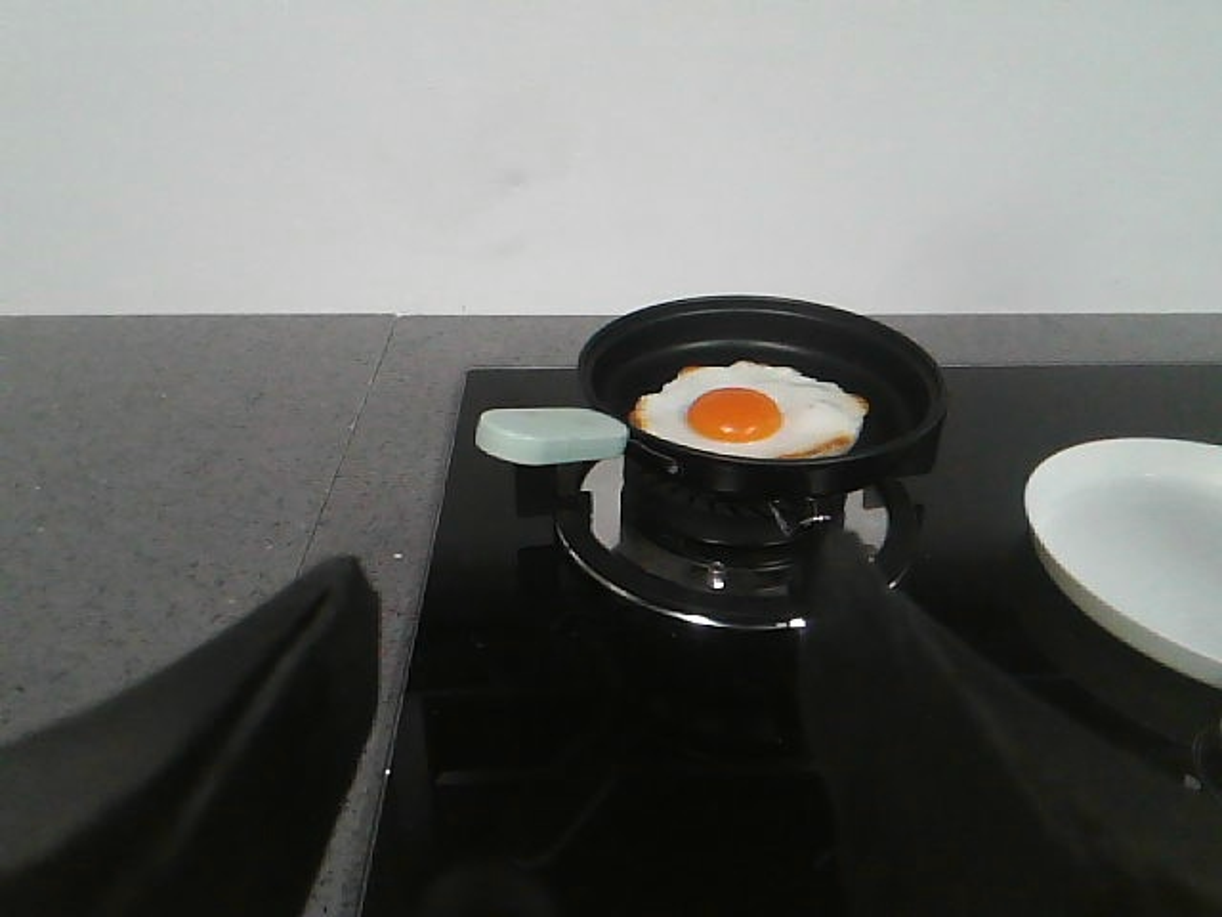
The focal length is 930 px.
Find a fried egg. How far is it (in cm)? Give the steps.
Location: (745, 409)
Opposite edges: (647, 394), (861, 426)
Size in pixels = √((861 - 647)² + (426 - 394)²) = 216 px
True size ≈ 9.9 cm
Distance = focal length × true size / size in pixels = 930 × 9.9 / 216 = 42.6 cm
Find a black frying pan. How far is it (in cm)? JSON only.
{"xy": [631, 358], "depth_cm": 47.9}
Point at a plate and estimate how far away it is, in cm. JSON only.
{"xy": [1121, 511], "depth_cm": 47.6}
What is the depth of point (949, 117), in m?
0.650
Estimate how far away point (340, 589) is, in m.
0.103
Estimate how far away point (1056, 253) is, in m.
0.710
